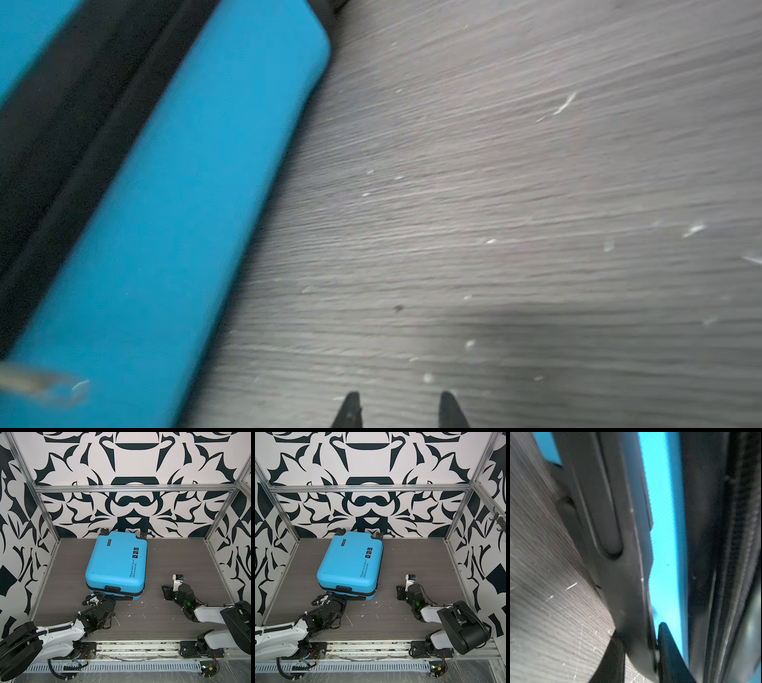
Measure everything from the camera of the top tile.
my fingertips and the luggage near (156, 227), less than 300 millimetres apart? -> Yes
